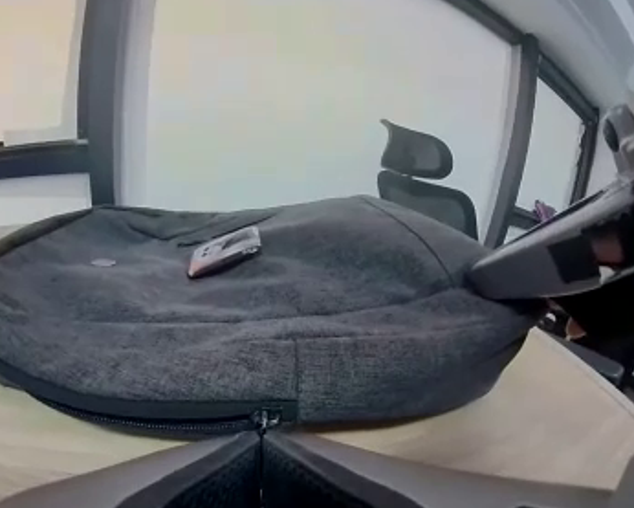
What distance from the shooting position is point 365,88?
3.035ft

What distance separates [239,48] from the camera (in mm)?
746

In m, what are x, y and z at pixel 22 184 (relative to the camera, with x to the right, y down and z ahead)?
(-0.884, -0.266, 0.563)

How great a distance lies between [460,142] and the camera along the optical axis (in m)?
1.135

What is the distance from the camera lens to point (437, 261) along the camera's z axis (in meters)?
0.181

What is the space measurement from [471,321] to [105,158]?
0.876 m

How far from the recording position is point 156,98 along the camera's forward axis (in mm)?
702

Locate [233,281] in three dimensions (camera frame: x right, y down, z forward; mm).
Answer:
(-58, 19, 188)

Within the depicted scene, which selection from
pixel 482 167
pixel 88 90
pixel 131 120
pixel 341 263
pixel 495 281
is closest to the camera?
pixel 495 281

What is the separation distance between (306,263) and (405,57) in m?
1.082

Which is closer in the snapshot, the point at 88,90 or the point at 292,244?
the point at 292,244

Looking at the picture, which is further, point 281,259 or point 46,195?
point 46,195

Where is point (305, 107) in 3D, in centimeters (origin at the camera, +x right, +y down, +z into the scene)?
(-2.4, -47.6, 87.5)

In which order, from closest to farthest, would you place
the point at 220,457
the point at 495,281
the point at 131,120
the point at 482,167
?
the point at 220,457 → the point at 495,281 → the point at 131,120 → the point at 482,167

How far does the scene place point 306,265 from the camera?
210mm

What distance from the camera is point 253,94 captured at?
80.6 centimetres

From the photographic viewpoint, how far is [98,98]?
1.862 ft

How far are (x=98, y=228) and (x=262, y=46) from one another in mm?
808

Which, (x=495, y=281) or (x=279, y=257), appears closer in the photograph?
(x=495, y=281)

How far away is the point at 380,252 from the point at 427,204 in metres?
0.742

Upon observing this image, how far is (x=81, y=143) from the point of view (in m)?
0.597

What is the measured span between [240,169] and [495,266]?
0.845 meters

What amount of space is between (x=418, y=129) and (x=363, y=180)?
30.4cm
